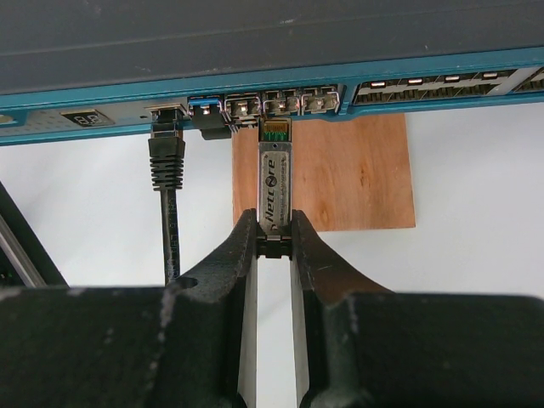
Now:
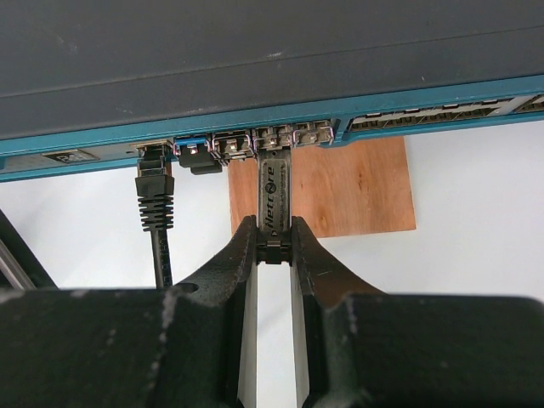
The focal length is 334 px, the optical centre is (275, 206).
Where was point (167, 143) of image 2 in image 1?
[180, 107]
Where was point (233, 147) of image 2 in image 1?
[244, 109]
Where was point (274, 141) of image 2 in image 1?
[283, 105]
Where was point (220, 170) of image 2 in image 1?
[230, 136]
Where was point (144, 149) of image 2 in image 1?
[157, 113]
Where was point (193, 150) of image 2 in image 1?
[205, 111]
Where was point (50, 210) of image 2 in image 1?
[55, 194]
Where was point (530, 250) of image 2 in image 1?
[528, 251]
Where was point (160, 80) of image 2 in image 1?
[178, 41]
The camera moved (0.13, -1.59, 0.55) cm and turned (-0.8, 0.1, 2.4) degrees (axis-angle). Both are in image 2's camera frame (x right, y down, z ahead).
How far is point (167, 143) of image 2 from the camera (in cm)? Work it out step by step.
Same point in image 1: (180, 107)
Lens distortion: small
With the camera's turn undone = (180, 107) rotated by (0.8, -0.1, -2.4) degrees = (175, 106)
Shift in y = 106 - 143 = -37 px
Pixels from centre = 106 - 206 = -100 px
Depth = (focal length * move down - pixels from centre * move ahead) / shift = (334 * (-1.59) - (-100) * 0.55) / (-37) = (-531.06 - (-55)) / (-37) = -476.06 / (-37) = 12.9 cm
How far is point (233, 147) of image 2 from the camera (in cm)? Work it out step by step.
Same point in image 1: (244, 109)
Lens distortion: small
With the camera's turn undone = (244, 109) rotated by (0.8, -0.1, -2.4) degrees = (239, 105)
Shift in y = 105 - 147 = -42 px
Pixels from centre = 105 - 206 = -101 px
Depth = (focal length * move down - pixels from centre * move ahead) / shift = (334 * (-1.59) - (-101) * 0.55) / (-42) = (-531.06 - (-55.55)) / (-42) = -475.51 / (-42) = 11.3 cm
